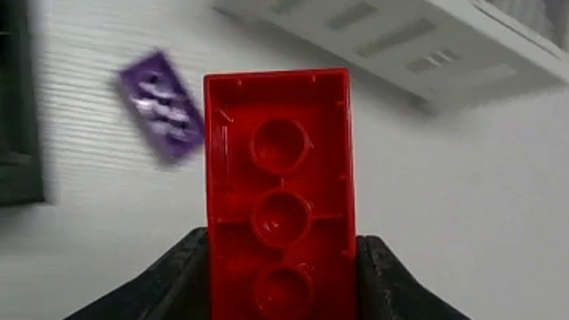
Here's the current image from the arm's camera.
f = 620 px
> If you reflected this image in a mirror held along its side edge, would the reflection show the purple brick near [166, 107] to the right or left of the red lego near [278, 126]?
Right
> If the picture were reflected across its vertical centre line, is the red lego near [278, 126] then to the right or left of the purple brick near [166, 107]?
Left
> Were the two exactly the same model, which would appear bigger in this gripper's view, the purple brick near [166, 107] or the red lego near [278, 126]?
The red lego
